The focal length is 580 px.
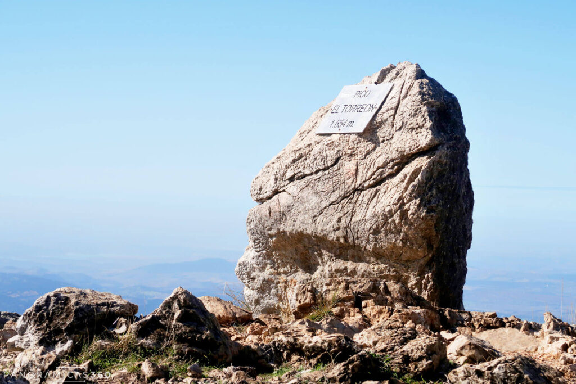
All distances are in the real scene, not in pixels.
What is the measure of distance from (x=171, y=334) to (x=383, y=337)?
1.76 metres

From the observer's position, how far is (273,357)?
4980 millimetres

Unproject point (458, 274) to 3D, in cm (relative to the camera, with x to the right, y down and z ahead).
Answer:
(218, 106, 739)

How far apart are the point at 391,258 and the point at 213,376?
11.4ft

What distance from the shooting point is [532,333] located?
238 inches

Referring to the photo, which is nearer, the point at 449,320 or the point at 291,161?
the point at 449,320

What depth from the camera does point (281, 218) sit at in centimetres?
791

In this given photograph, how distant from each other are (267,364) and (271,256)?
3519 millimetres

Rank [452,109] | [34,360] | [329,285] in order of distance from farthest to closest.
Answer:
[452,109] → [329,285] → [34,360]

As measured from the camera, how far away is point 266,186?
824 cm

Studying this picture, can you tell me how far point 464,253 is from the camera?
7508 millimetres

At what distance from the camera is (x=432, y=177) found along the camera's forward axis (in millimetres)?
6836

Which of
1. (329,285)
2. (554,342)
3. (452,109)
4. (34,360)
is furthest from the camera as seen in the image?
(452,109)

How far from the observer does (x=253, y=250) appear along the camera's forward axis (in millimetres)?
8539

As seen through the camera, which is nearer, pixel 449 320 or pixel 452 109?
pixel 449 320

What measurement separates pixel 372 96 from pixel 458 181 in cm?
172

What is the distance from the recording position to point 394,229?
273 inches

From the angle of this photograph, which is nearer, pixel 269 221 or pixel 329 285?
pixel 329 285

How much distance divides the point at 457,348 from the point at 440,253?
99.0 inches

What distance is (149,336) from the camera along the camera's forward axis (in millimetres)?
4777

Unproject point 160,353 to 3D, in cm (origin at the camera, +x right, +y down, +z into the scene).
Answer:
(-104, 132, 469)

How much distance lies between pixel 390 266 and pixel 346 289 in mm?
1152

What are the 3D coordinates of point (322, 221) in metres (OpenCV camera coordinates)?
(0.45, 0.38, 7.50)
